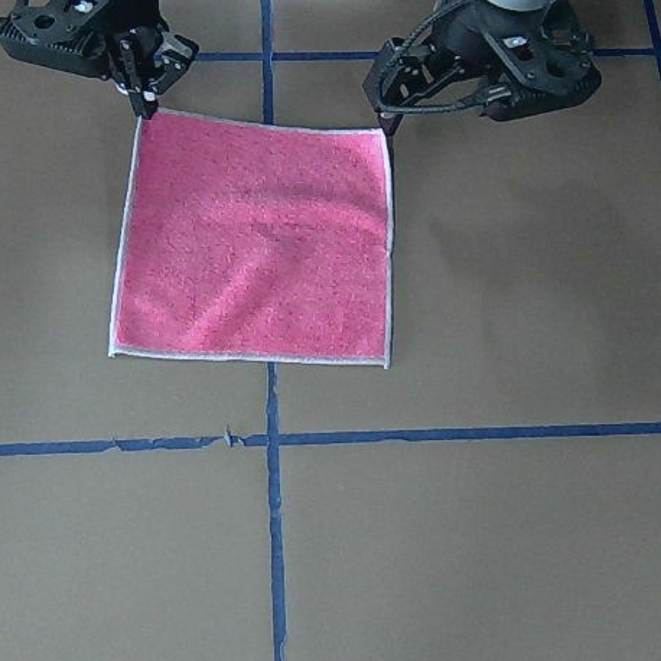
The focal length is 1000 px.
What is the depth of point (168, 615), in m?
0.78
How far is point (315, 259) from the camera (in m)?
0.90
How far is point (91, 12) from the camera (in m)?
0.74
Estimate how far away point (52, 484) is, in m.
0.81
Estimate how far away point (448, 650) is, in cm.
77.5
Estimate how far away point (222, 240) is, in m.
0.91
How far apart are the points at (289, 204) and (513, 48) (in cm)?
29.8
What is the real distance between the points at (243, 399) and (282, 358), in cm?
4.9
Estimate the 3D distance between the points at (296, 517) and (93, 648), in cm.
18.5
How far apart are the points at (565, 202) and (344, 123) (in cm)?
22.5
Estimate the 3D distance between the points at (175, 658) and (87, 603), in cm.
8.1
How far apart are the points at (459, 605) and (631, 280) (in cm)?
33.9
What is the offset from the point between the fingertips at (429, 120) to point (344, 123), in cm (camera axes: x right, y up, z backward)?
-7.3, 2.0, -11.3
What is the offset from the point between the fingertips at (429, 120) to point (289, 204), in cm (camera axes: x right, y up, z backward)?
-12.4, -6.4, -6.3
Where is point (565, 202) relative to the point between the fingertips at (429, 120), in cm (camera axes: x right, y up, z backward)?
13.6, -6.0, -8.8
